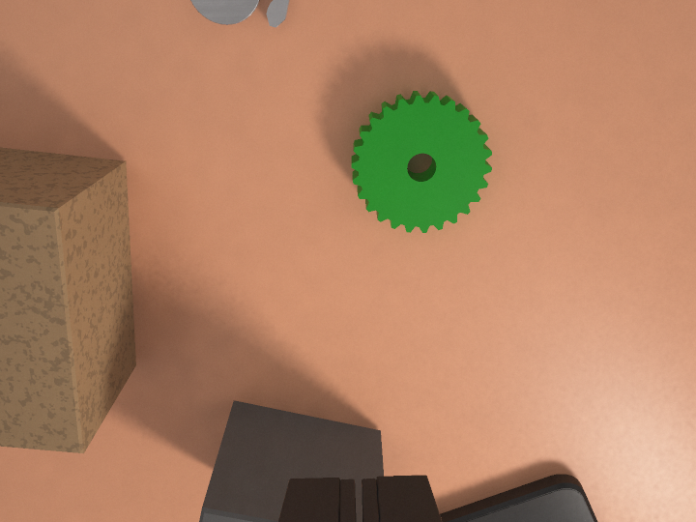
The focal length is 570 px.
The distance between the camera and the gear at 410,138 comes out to 17.8 cm.
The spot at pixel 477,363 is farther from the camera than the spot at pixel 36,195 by 7.2 cm.
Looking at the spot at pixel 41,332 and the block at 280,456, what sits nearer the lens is the spot at pixel 41,332.
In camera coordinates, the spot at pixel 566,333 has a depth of 21.9 cm.
